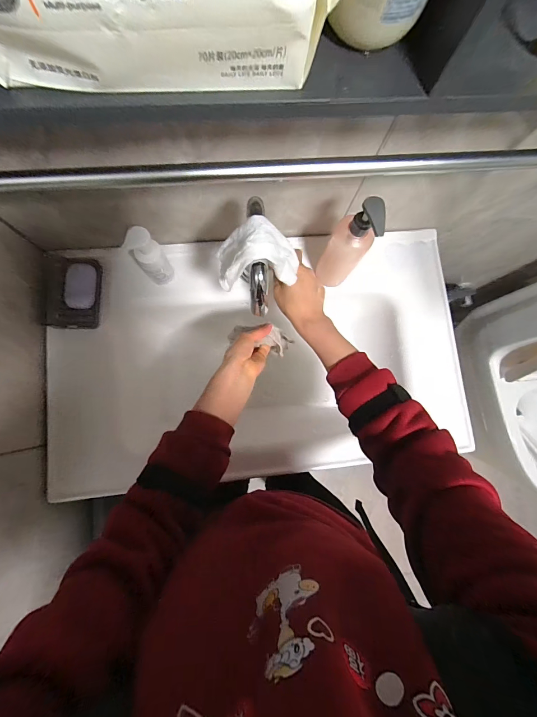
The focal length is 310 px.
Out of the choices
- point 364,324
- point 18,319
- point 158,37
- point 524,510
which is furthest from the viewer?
point 524,510

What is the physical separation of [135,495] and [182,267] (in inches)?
17.52

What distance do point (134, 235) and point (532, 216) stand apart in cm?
79.6

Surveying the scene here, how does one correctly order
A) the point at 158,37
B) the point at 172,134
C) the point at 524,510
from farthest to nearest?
1. the point at 524,510
2. the point at 172,134
3. the point at 158,37

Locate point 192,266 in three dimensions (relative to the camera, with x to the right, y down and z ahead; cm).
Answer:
(-15.5, -18.9, 64.2)

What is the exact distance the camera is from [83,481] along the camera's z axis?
0.558 metres

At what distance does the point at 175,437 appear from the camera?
38.3 centimetres

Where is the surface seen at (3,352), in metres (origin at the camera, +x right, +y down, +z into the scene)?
(-0.406, -0.009, 0.481)

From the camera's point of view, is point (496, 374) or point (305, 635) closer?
point (305, 635)

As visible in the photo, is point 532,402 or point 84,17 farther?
point 532,402

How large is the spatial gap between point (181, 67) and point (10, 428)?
53.1 cm

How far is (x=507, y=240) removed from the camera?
0.804 meters

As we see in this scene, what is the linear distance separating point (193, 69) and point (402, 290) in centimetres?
61.6

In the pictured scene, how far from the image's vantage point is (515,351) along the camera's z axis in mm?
1000

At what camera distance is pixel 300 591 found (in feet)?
0.636

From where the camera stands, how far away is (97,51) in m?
0.195

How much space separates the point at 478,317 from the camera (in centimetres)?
112.3

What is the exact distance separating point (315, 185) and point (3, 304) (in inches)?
20.86

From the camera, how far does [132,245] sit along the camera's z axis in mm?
486

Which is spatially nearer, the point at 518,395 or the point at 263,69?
the point at 263,69

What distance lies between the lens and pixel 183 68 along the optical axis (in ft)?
0.703

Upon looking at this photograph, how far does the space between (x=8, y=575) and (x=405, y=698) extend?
549mm

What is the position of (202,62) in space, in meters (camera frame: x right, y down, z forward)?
(-0.045, -0.200, 0.212)
